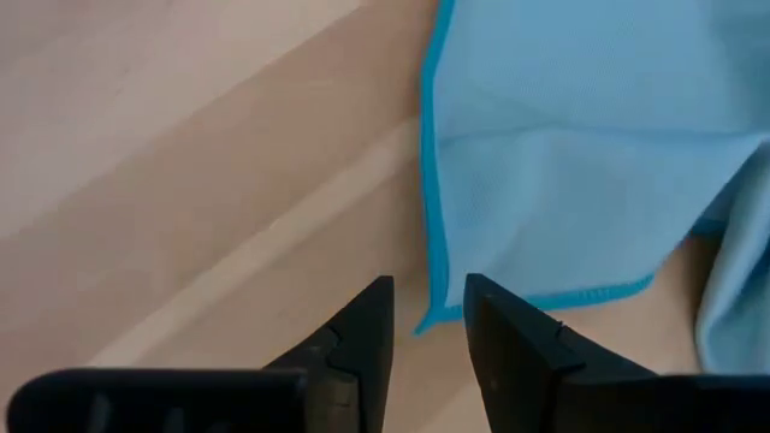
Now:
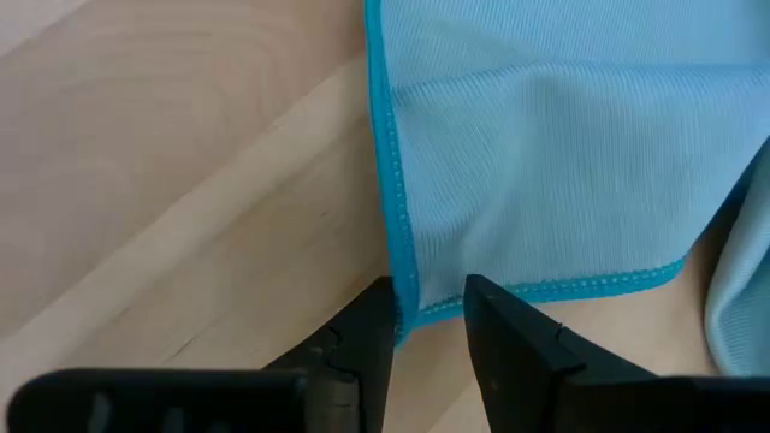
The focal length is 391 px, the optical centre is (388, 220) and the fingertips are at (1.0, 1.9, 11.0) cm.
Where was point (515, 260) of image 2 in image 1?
[526, 273]
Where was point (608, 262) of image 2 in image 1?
[598, 277]
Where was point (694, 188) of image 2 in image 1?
[667, 217]
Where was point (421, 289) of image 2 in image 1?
[448, 290]
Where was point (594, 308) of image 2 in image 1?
[601, 315]
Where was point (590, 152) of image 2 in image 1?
[586, 192]
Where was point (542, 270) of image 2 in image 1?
[547, 281]
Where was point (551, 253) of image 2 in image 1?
[556, 268]
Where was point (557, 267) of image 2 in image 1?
[559, 280]
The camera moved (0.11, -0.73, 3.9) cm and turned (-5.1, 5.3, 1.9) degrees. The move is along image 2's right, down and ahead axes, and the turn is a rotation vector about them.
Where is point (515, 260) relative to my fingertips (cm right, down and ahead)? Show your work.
Same point in image 1: (526, 273)
Lens distortion: small
Without the rotation = (526, 273) rotated by (5.1, -5.3, -1.9) degrees = (487, 233)
Parallax in x = 487 - 515 = -28 px
Pixels from centre = 487 - 388 = 99 px
Depth = (focal length × move right - pixels from centre × move ahead) / parallax = (391 × 0.11 - 99 × 3.9) / (-28) = (43.01 - 386.1) / (-28) = -343.09 / (-28) = 12.3 cm
Right of the camera = (x - centre x) × depth / focal length = (515 - 388) × 12.3 / 391 = 4.0 cm
Down from the camera = (y - centre y) × depth / focal length = (260 - 220) × 12.3 / 391 = 1.3 cm
From the fingertips = (right, down, depth) - fingertips = (4.0, 1.3, 12.3) - (1.0, 1.9, 11.0) = (3.0, -0.6, 1.3) cm
Would the fingertips close on that exact spot? maybe
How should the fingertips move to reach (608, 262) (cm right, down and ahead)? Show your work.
Same point in image 1: (598, 277)
Lens distortion: small
Without the rotation = (598, 277) rotated by (5.1, -5.3, -1.9) degrees = (553, 234)
Parallax in x = 553 - 608 = -55 px
Pixels from centre = 553 - 388 = 165 px
Depth = (focal length × move right - pixels from centre × move ahead) / parallax = (391 × 0.11 - 165 × 3.9) / (-55) = (43.01 - 643.5) / (-55) = -600.49 / (-55) = 10.9 cm
Right of the camera = (x - centre x) × depth / focal length = (608 - 388) × 10.9 / 391 = 6.1 cm
Down from the camera = (y - centre y) × depth / focal length = (262 - 220) × 10.9 / 391 = 1.2 cm
From the fingertips = (right, down, depth) - fingertips = (6.1, 1.2, 10.9) - (1.0, 1.9, 11.0) = (5.1, -0.7, -0.1) cm
Would the fingertips close on that exact spot? no
